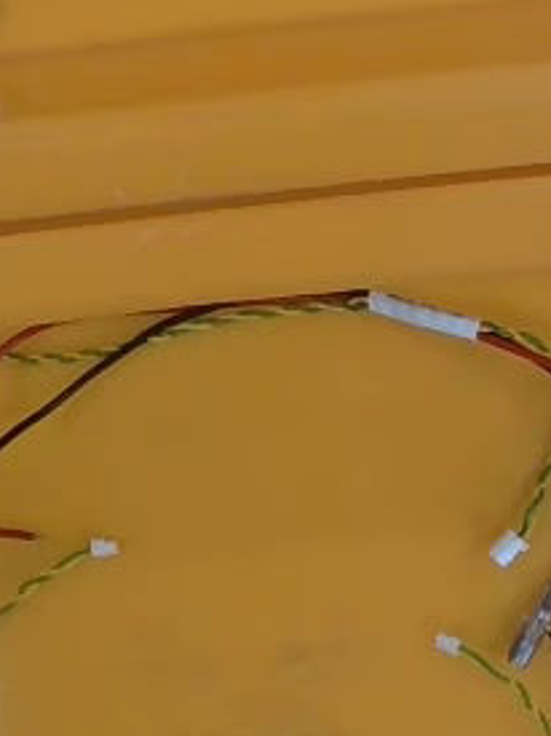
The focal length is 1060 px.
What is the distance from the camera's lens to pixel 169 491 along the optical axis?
0.820ft

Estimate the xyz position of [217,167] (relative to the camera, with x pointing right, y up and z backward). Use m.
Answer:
(-0.009, 0.030, -0.160)

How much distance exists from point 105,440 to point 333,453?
5.3 cm

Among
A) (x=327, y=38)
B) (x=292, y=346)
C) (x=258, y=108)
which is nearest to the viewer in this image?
(x=258, y=108)

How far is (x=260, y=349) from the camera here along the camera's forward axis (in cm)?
23.8

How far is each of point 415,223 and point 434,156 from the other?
10mm

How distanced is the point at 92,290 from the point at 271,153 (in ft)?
0.115

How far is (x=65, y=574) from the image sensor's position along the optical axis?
25.6 centimetres

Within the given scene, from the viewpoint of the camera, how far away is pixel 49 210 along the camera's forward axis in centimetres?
16.1

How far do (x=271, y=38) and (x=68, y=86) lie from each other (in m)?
0.048

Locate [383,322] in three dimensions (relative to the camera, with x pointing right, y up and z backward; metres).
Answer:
(0.024, 0.010, -0.238)

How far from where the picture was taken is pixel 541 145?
0.161 m

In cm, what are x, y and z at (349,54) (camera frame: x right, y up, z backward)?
(1.2, 5.3, -18.0)

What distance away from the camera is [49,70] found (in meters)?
0.200

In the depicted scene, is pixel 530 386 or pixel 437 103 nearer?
pixel 437 103

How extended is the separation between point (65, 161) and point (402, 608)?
0.505ft

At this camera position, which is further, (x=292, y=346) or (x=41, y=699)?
(x=41, y=699)

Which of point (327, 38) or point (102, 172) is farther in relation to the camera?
point (327, 38)

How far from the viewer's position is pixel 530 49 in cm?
16.9

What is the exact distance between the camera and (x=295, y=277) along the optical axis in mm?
166

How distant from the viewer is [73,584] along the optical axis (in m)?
0.258

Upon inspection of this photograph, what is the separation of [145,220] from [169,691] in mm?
152

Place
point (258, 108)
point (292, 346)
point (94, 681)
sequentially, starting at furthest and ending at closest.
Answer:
point (94, 681) → point (292, 346) → point (258, 108)
